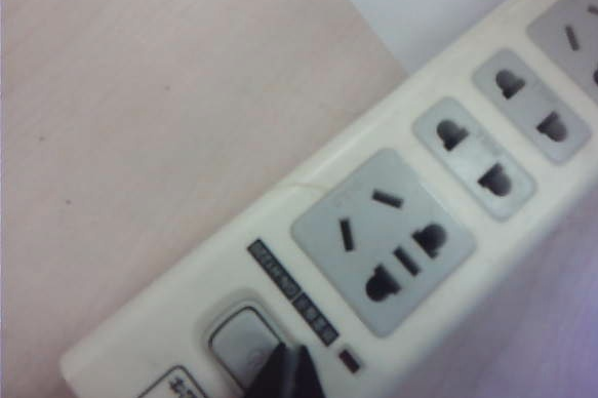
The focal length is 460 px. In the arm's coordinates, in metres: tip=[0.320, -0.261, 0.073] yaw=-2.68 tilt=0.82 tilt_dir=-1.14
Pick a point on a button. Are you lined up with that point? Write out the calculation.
Button: pixel (244, 341)
Going straight down, the gripper lands at: (293, 351)
Gap right in the image ~ -0.010 m
Gap up in the image ~ 0.002 m
Image right, in the arm's axes = (cos(yaw), sin(yaw)) = (cos(-2.68), sin(-2.68)) = (-0.895, -0.445)
Image up, in the arm's axes = (-sin(yaw), cos(yaw)) = (0.445, -0.895)
Move = gap right * image right + gap up * image up = -0.010 * (-0.895, -0.445) + 0.002 * (0.445, -0.895) = (0.010, 0.003) m
Goal = tip + move = (0.320, -0.261) + (0.010, 0.003) = (0.330, -0.258) m
Distance to move = sqrt(0.010**2 + 0.003**2) = 0.010 m
Lined up (within 0.02 m)? 0.010 < 0.02, so yes
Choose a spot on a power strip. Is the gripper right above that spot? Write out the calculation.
Power strip: pixel (359, 263)
Going straight down, the gripper lands at: (293, 351)
Gap right in the image ~ 0.014 m
Gap up in the image ~ 0.020 m
Image right, in the arm's axes = (cos(yaw), sin(yaw)) = (cos(-2.68), sin(-2.68)) = (-0.895, -0.445)
Image up, in the arm's axes = (-sin(yaw), cos(yaw)) = (0.445, -0.895)
Move = gap right * image right + gap up * image up = 0.014 * (-0.895, -0.445) + 0.020 * (0.445, -0.895) = (-0.004, -0.024) m
Goal = tip + move = (0.320, -0.261) + (-0.004, -0.024) = (0.316, -0.285) m
Distance to move = sqrt((-0.004)**2 + (-0.024)**2) = 0.024 m
Lined up (within 0.02 m)? 0.024 >= 0.02, so no
